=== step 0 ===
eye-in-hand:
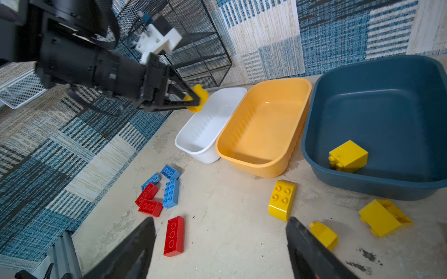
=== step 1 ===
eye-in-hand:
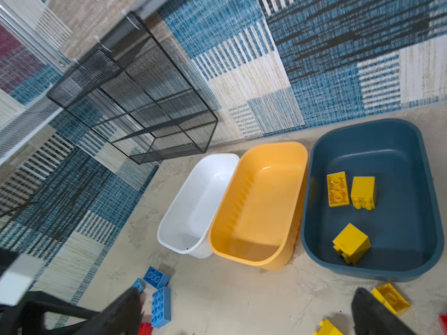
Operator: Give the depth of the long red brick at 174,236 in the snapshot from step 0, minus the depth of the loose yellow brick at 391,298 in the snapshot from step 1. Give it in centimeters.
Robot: 5.3 cm.
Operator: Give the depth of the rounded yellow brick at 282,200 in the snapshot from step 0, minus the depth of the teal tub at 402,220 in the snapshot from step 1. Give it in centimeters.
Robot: -5.8 cm.
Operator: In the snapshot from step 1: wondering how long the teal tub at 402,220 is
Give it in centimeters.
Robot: Approximately 24.8 cm.
